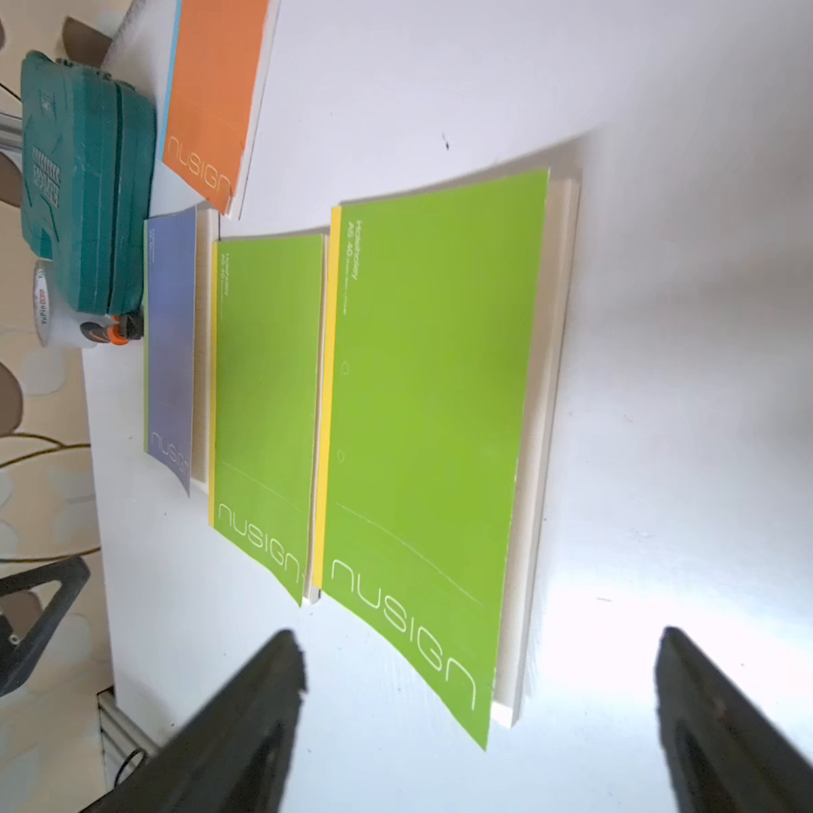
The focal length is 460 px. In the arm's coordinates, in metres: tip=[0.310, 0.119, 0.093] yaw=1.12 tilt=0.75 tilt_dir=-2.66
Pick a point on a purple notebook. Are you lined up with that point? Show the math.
Purple notebook: pixel (170, 338)
Spot straight below the gripper: (608, 546)
Offset right in the picture ≈ -0.371 m
Offset up in the picture ≈ 0.086 m
Picture right, in the arm's axes = (cos(yaw), sin(yaw)) = (cos(1.12), sin(1.12)) = (0.436, 0.900)
Picture up, in the arm's axes = (-sin(yaw), cos(yaw)) = (-0.900, 0.436)
Move = offset right · picture right + offset up · picture up = -0.371 · (0.436, 0.900) + 0.086 · (-0.900, 0.436) = (-0.239, -0.296) m
New position = tip + move = (0.310, 0.119) + (-0.239, -0.296) = (0.071, -0.177) m
Length of the move = √((-0.239)² + (-0.296)²) = 0.380 m
Lined up (within 0.02 m)? 0.380 ≥ 0.02, so no
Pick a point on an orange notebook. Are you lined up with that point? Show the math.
Orange notebook: pixel (211, 91)
Spot straight below the gripper: (608, 546)
Offset right in the picture ≈ -0.280 m
Offset up in the picture ≈ 0.240 m
Picture right, in the arm's axes = (cos(yaw), sin(yaw)) = (cos(1.12), sin(1.12)) = (0.436, 0.900)
Picture up, in the arm's axes = (-sin(yaw), cos(yaw)) = (-0.900, 0.436)
Move = offset right · picture right + offset up · picture up = -0.280 · (0.436, 0.900) + 0.240 · (-0.900, 0.436) = (-0.338, -0.147) m
New position = tip + move = (0.310, 0.119) + (-0.338, -0.147) = (-0.028, -0.028) m
Length of the move = √((-0.338)² + (-0.147)²) = 0.369 m
Lined up (within 0.02 m)? 0.369 ≥ 0.02, so no
